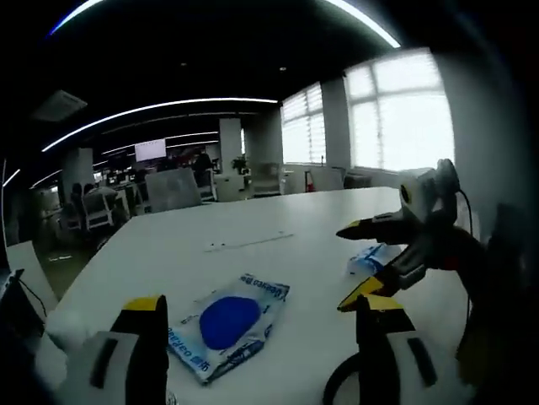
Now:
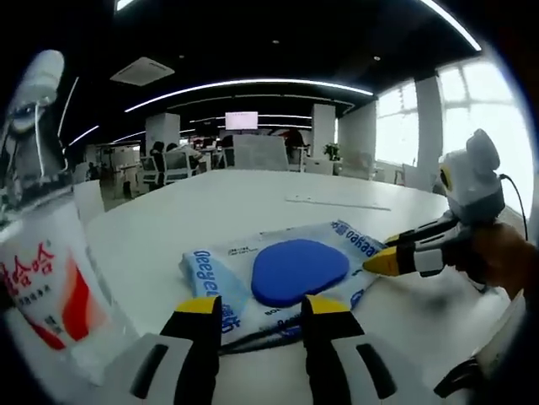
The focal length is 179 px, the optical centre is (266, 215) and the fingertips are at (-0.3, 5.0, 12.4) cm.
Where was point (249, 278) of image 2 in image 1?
[201, 336]
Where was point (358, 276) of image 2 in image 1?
[267, 313]
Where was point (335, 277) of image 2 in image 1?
[252, 320]
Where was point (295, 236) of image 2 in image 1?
[219, 296]
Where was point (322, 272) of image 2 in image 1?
[242, 318]
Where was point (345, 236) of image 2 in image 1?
[253, 284]
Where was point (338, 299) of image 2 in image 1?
[256, 336]
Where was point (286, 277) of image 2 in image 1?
[222, 329]
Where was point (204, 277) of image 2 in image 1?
[177, 344]
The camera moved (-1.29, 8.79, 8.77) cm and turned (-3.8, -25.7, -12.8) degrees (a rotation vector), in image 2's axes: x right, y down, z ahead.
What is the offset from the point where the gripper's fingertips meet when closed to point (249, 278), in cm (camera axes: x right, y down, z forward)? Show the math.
Same point in image 1: (201, 336)
Lens distortion: too large to triangulate
Estimated depth ≈ 15.3 cm
Right of the camera ≈ -1.6 cm
Down from the camera ≈ 5.6 cm
From the fingertips = (right, down, depth) - fingertips = (-1.6, 5.6, 15.3) - (-0.3, 5.0, 12.4) = (-1.3, 0.6, 2.9) cm
Is that point where the fingertips would close? no
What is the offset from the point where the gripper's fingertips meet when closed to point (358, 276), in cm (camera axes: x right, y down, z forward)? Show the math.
Same point in image 1: (267, 313)
Lens distortion: too large to triangulate
Estimated depth ≈ 15.7 cm
Right of the camera ≈ 9.3 cm
Down from the camera ≈ 6.2 cm
From the fingertips = (right, down, depth) - fingertips = (9.3, 6.2, 15.7) - (-0.3, 5.0, 12.4) = (9.6, 1.2, 3.3) cm
Is that point where the fingertips would close? no
